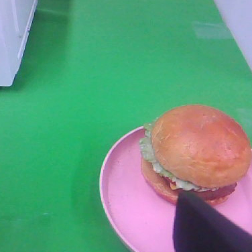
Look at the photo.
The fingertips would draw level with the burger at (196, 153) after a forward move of 8 inches.
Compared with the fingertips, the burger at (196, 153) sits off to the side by 5 inches right.
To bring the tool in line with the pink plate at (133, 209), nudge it right.
